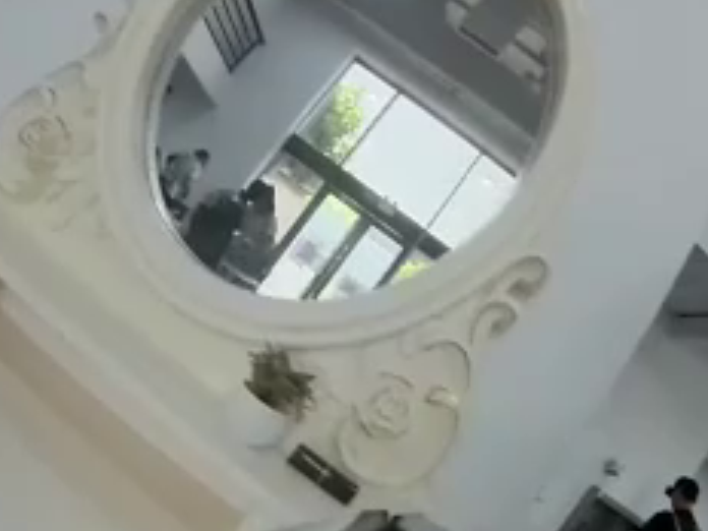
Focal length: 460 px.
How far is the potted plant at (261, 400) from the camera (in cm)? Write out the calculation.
Real span ≈ 7.6 cm
Endpoints: (235, 431), (291, 366)
Span in pixels = sqrt((291 - 235)^2 + (431 - 366)^2) = 86 px
Depth = focal length * real span / span in pixels = 460 * 7.6 / 86 = 40.7 cm
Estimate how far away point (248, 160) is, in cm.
52.2
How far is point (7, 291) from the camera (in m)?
0.451
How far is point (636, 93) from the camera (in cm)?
54.0
